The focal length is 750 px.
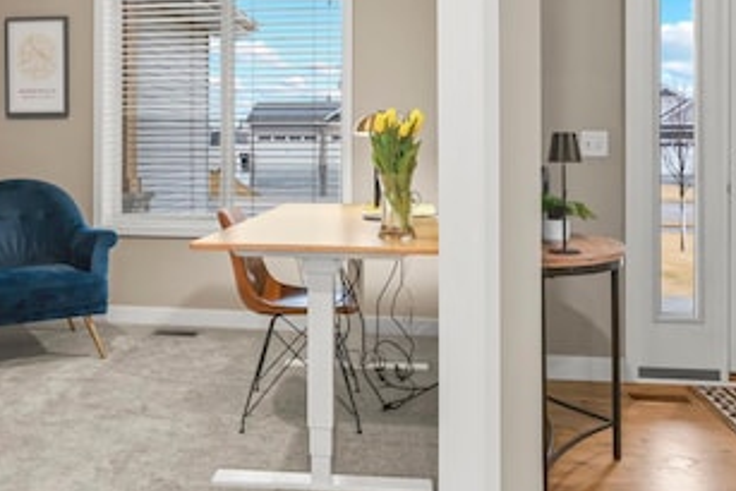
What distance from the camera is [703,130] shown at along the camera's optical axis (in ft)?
12.0

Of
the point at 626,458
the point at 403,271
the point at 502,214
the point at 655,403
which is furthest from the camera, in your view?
the point at 403,271

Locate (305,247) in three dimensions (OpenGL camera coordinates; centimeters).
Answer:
(-19, 0, -224)

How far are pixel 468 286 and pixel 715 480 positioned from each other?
4.69 ft

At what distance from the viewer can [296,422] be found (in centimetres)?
312

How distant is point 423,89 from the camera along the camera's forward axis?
4.33 meters

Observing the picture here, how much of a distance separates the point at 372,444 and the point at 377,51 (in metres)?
2.36

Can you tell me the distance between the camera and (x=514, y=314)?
199 centimetres

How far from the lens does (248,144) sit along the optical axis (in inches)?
182

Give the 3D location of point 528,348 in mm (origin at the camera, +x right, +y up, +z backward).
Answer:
(423, -266, -2063)

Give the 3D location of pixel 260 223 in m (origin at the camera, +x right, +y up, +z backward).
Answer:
(-0.41, 0.09, -2.79)

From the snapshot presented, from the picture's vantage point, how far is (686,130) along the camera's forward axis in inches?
146

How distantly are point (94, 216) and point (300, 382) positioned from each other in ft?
6.18

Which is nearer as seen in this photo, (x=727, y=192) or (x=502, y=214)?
(x=502, y=214)

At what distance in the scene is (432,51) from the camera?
14.0 feet

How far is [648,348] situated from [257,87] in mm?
2635

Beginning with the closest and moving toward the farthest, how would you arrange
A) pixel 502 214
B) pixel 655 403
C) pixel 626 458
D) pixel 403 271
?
pixel 502 214 → pixel 626 458 → pixel 655 403 → pixel 403 271

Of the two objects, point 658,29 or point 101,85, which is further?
point 101,85

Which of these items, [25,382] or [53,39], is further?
[53,39]

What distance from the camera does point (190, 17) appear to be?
178 inches

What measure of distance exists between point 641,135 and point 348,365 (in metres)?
1.81

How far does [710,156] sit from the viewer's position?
3686 millimetres

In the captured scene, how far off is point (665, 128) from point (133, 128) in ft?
10.3
